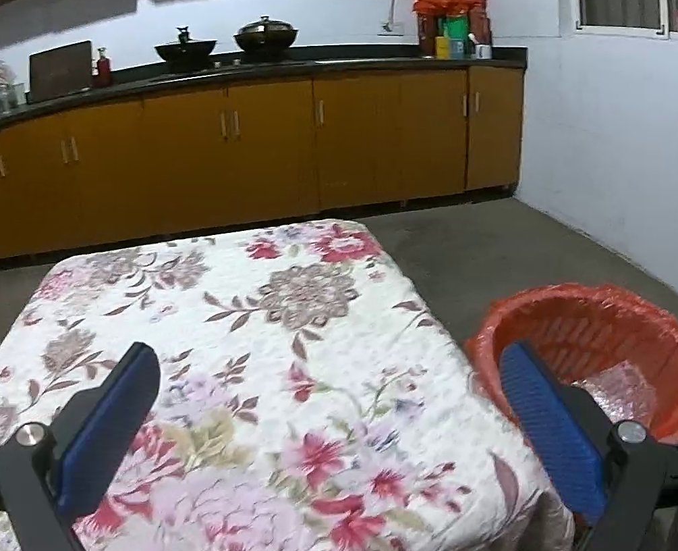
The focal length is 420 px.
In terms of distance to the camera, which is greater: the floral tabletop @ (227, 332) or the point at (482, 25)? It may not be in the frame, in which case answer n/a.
the point at (482, 25)
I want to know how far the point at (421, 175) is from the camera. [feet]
roughly 6.7 ft
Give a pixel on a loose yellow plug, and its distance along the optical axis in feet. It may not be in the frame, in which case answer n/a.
n/a
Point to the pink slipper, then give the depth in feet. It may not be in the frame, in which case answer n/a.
n/a
